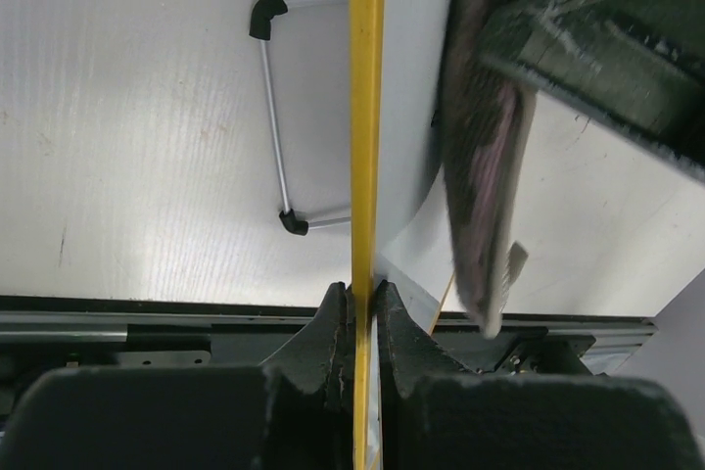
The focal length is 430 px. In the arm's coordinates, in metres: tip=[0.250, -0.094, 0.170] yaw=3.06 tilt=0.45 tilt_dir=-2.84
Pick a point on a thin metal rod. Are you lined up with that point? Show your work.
Thin metal rod: pixel (262, 43)
Where the gripper would land: (271, 118)
Error right in the image ≈ 0.002 m
Error up in the image ≈ 0.042 m
Image right, in the arm's axes = (cos(yaw), sin(yaw)) = (cos(3.06), sin(3.06)) = (-0.997, 0.082)
Image up, in the arm's axes = (-sin(yaw), cos(yaw)) = (-0.082, -0.997)
Move = error right × image right + error up × image up = 0.002 × (-0.997, 0.082) + 0.042 × (-0.082, -0.997) = (-0.005, -0.042) m
New position = tip + move = (0.250, -0.094) + (-0.005, -0.042) = (0.245, -0.136) m
Distance to move = √((-0.005)² + (-0.042)²) = 0.042 m
Lined up (within 0.02 m)? 0.042 ≥ 0.02, so no
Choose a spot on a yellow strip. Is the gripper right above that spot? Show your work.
Yellow strip: pixel (366, 196)
Where the gripper would land: (271, 118)
Error right in the image ≈ -0.011 m (measured in the arm's xy plane; from this camera angle, the point appears right of the landing spot)
Error up in the image ≈ 0.059 m (measured in the arm's xy plane; from this camera angle, the point appears below the landing spot)
Image right, in the arm's axes = (cos(yaw), sin(yaw)) = (cos(3.06), sin(3.06)) = (-0.997, 0.082)
Image up, in the arm's axes = (-sin(yaw), cos(yaw)) = (-0.082, -0.997)
Move = error right × image right + error up × image up = -0.011 × (-0.997, 0.082) + 0.059 × (-0.082, -0.997) = (0.006, -0.060) m
New position = tip + move = (0.250, -0.094) + (0.006, -0.060) = (0.256, -0.154) m
Distance to move = √(0.006² + (-0.060)²) = 0.060 m
Lined up (within 0.02 m)? 0.060 ≥ 0.02, so no
